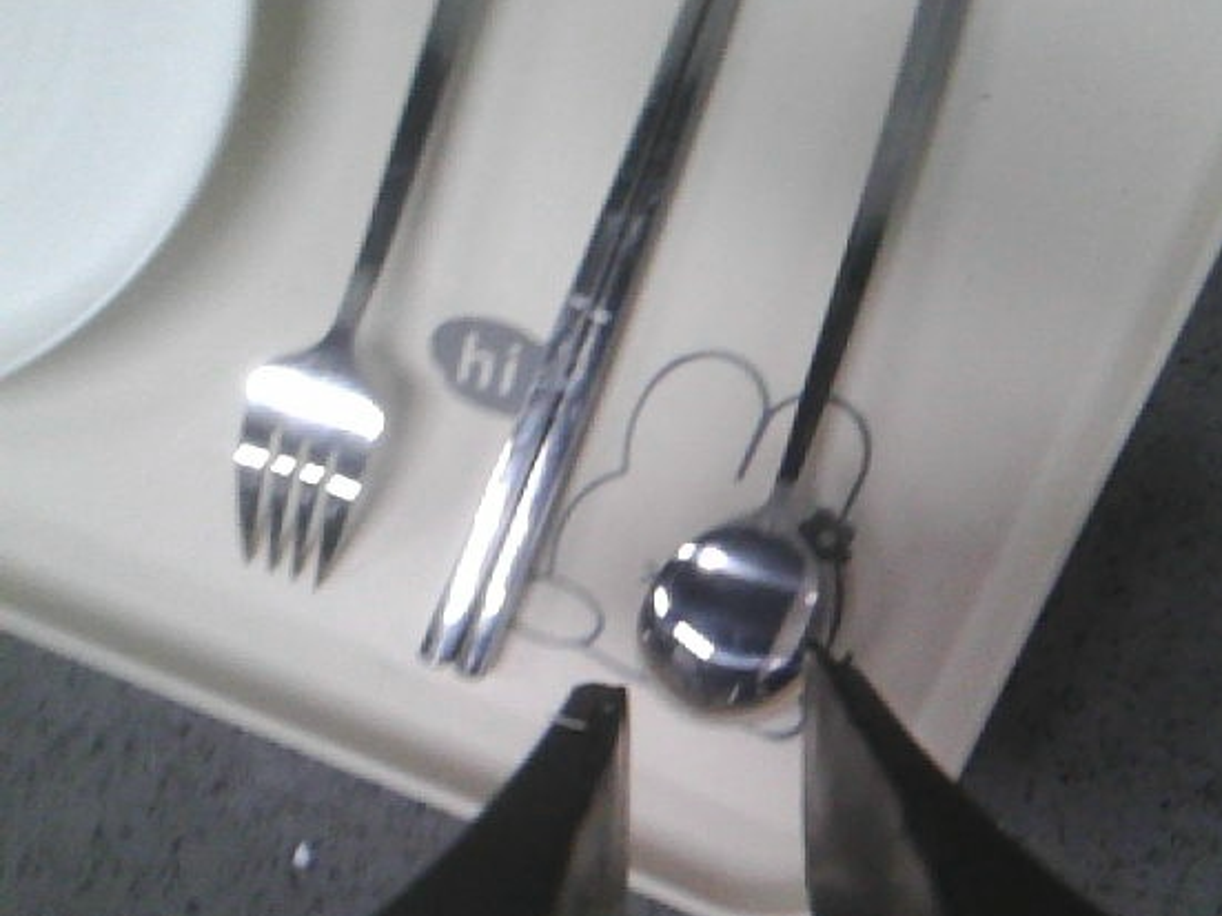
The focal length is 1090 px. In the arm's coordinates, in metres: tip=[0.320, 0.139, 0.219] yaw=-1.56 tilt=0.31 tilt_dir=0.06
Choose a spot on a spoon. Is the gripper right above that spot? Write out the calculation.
Spoon: pixel (737, 608)
Spot straight below the gripper: (734, 597)
Offset right in the picture ≈ 0.001 m
Offset up in the picture ≈ -0.003 m
Picture right, in the arm's axes = (cos(yaw), sin(yaw)) = (cos(-1.56), sin(-1.56)) = (0.011, -1.000)
Picture up, in the arm's axes = (-sin(yaw), cos(yaw)) = (1.000, 0.011)
Move = offset right × picture right + offset up × picture up = 0.001 × (0.011, -1.000) + (-0.003) × (1.000, 0.011) = (-0.003, -0.001) m
New position = tip + move = (0.320, 0.139) + (-0.003, -0.001) = (0.317, 0.138) m
Distance to move = √((-0.003)² + (-0.001)²) = 0.003 m
Lined up (within 0.02 m)? 0.003 < 0.02, so yes
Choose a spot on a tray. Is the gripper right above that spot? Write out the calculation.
Tray: pixel (1121, 89)
Spot straight below the gripper: (734, 597)
Offset right in the picture ≈ 0.076 m
Offset up in the picture ≈ 0.096 m
Picture right, in the arm's axes = (cos(yaw), sin(yaw)) = (cos(-1.56), sin(-1.56)) = (0.011, -1.000)
Picture up, in the arm's axes = (-sin(yaw), cos(yaw)) = (1.000, 0.011)
Move = offset right × picture right + offset up × picture up = 0.076 × (0.011, -1.000) + 0.096 × (1.000, 0.011) = (0.097, -0.075) m
New position = tip + move = (0.320, 0.139) + (0.097, -0.075) = (0.417, 0.064) m
Distance to move = √(0.097² + (-0.075)²) = 0.123 m
Lined up (within 0.02 m)? 0.123 ≥ 0.02, so no
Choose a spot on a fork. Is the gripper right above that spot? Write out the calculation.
Fork: pixel (313, 426)
Spot straight below the gripper: (734, 597)
Offset right in the picture ≈ -0.076 m
Offset up in the picture ≈ 0.036 m
Picture right, in the arm's axes = (cos(yaw), sin(yaw)) = (cos(-1.56), sin(-1.56)) = (0.011, -1.000)
Picture up, in the arm's axes = (-sin(yaw), cos(yaw)) = (1.000, 0.011)
Move = offset right × picture right + offset up × picture up = -0.076 × (0.011, -1.000) + 0.036 × (1.000, 0.011) = (0.035, 0.076) m
New position = tip + move = (0.320, 0.139) + (0.035, 0.076) = (0.355, 0.215) m
Distance to move = √(0.035² + 0.076²) = 0.084 m
Lined up (within 0.02 m)? 0.084 ≥ 0.02, so no
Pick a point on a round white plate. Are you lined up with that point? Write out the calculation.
Round white plate: pixel (120, 49)
Spot straight below the gripper: (734, 597)
Offset right in the picture ≈ -0.111 m
Offset up in the picture ≈ 0.106 m
Picture right, in the arm's axes = (cos(yaw), sin(yaw)) = (cos(-1.56), sin(-1.56)) = (0.011, -1.000)
Picture up, in the arm's axes = (-sin(yaw), cos(yaw)) = (1.000, 0.011)
Move = offset right × picture right + offset up × picture up = -0.111 × (0.011, -1.000) + 0.106 × (1.000, 0.011) = (0.105, 0.112) m
New position = tip + move = (0.320, 0.139) + (0.105, 0.112) = (0.425, 0.251) m
Distance to move = √(0.105² + 0.112²) = 0.154 m
Lined up (within 0.02 m)? 0.154 ≥ 0.02, so no
